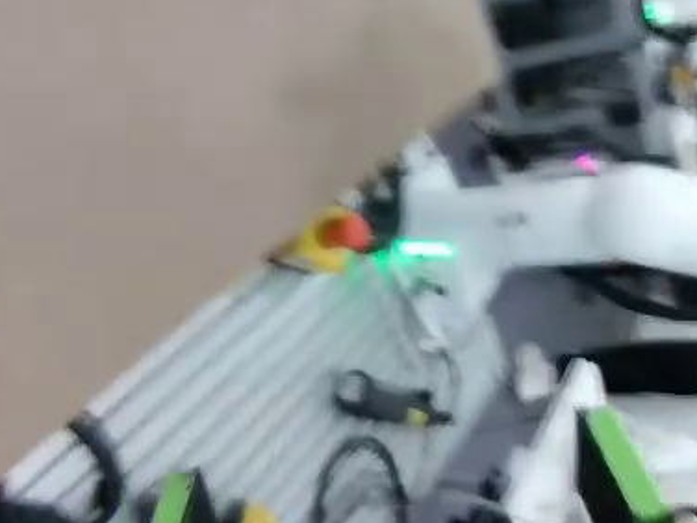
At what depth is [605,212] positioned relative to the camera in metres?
0.726

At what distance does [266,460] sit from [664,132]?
228.9 centimetres

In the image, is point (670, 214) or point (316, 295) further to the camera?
point (316, 295)

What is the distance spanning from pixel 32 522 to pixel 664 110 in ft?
8.464

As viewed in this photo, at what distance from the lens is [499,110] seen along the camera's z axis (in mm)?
2944

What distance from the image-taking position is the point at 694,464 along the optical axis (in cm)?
103.9

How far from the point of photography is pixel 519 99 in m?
2.955

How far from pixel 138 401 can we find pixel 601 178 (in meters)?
0.573

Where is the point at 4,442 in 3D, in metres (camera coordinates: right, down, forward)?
(-0.227, 0.118, 0.391)

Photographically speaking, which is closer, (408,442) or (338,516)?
(338,516)

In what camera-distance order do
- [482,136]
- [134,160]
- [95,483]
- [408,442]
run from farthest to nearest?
[482,136]
[408,442]
[95,483]
[134,160]

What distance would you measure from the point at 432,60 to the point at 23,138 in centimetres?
55.0

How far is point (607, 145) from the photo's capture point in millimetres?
2825

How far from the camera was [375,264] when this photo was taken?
2.974ft

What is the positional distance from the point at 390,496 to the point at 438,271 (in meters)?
0.325

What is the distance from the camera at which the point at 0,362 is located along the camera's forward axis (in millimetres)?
395

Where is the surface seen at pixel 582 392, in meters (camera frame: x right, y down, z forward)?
(0.451, 0.252, 1.218)

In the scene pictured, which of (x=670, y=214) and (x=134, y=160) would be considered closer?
(x=134, y=160)

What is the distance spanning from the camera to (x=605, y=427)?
0.120 meters

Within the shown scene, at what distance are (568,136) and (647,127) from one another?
16.83 inches

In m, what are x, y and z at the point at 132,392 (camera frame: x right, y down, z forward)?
(-0.209, 0.125, 0.615)

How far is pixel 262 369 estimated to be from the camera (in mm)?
747

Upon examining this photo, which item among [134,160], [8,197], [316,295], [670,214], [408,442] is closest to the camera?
[8,197]
